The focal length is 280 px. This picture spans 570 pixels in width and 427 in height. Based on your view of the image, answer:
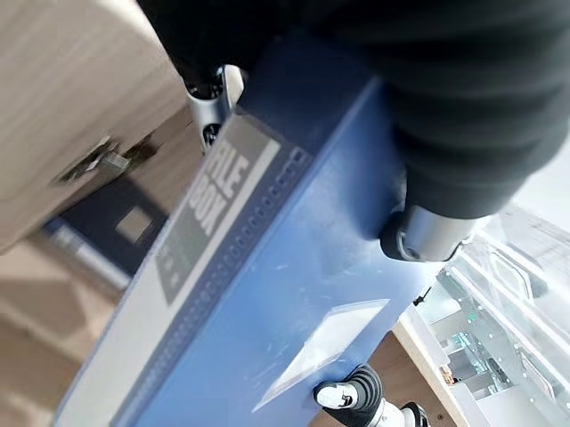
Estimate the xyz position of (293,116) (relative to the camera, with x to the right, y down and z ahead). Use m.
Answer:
(0.001, -0.031, 0.075)

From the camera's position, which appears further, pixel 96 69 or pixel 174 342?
pixel 96 69

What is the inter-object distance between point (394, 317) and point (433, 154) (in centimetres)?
17.1

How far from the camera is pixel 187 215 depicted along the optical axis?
0.102 m

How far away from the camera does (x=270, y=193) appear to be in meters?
0.079

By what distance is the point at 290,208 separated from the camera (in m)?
0.077

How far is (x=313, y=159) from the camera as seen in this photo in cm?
7.4

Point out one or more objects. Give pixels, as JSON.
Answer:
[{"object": "dark folder", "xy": [125, 228]}]

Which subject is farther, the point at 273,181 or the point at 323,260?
the point at 323,260

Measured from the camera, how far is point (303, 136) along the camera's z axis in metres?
0.076

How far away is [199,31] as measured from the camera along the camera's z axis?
0.248 ft

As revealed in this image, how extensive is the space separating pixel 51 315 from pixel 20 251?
10.1cm

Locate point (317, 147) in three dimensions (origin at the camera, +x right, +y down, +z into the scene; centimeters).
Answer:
(0.7, -2.2, 7.3)

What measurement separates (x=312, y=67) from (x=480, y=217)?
2.29 inches

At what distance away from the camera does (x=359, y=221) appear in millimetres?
96

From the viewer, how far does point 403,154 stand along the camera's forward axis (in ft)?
0.246

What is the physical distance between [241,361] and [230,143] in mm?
88

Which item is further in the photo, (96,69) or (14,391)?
(14,391)
